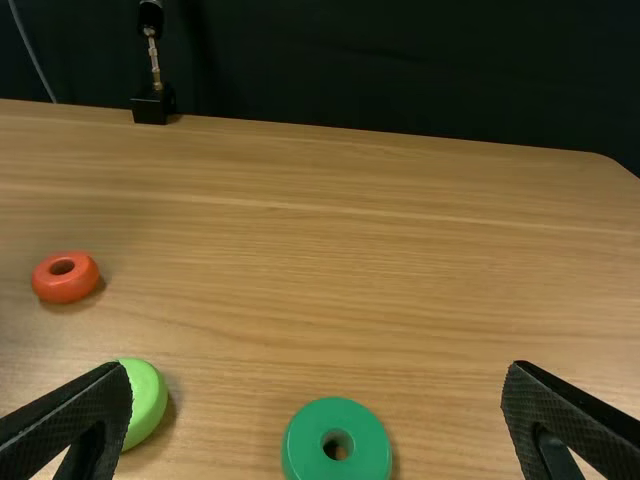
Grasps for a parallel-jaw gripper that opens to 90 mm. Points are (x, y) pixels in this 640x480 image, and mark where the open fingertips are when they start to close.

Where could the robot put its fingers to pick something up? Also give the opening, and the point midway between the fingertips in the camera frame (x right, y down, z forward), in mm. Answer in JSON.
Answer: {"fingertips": [[18, 301], [113, 268]], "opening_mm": 65, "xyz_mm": [-187, 32, 294]}

